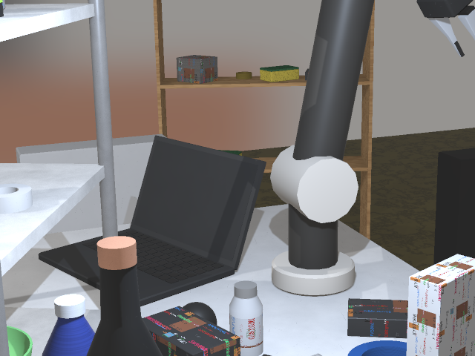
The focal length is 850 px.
range delta the laptop at (179, 221) minus the box at (377, 318): 1.2 feet
dist the box at (377, 318) to the surface at (292, 153): 1.0 feet
the surface at (331, 189) camera depth: 4.2 feet
measured depth of the surface at (340, 212): 4.3 feet
the bottle at (247, 318) depth (from camera): 3.6 feet
distance camera to the surface at (410, 150): 18.6 feet
depth to the surface at (292, 153): 4.4 feet
